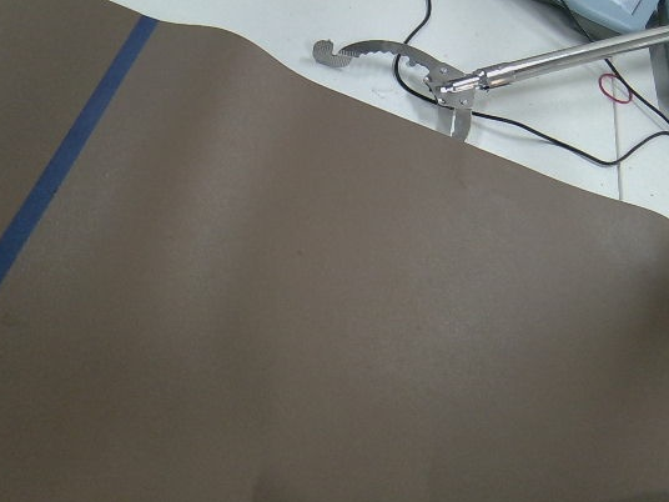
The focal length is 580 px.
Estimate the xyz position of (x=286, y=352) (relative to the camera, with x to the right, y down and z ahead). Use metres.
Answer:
(-0.022, 0.046, 0.261)

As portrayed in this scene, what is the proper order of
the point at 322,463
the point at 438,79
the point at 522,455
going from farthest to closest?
the point at 438,79 > the point at 522,455 > the point at 322,463

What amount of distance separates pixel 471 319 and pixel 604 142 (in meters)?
0.372

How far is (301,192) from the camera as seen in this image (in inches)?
12.06

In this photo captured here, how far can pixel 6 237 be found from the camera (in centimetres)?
24.8

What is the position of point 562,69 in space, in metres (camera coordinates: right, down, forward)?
(0.218, -0.174, 0.561)

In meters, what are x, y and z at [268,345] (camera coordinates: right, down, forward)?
(-0.030, 0.042, 0.260)

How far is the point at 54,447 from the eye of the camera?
215 mm

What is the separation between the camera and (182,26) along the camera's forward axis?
0.335m

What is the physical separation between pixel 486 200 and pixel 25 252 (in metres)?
0.244

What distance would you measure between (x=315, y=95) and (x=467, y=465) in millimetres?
217

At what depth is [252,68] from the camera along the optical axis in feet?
1.103

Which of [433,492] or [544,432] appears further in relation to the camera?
[544,432]

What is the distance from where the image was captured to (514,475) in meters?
0.267

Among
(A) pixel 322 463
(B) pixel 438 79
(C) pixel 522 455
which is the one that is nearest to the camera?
(A) pixel 322 463

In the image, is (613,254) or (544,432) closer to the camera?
(544,432)

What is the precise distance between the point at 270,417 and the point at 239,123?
0.521 feet

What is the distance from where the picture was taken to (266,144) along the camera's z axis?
1.033 feet

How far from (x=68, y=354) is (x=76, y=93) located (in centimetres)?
13.8

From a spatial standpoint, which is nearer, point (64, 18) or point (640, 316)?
point (64, 18)

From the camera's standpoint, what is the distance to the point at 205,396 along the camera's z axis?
0.241 metres

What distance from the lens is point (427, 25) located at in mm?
583

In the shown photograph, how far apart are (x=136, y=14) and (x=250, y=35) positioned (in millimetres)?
181
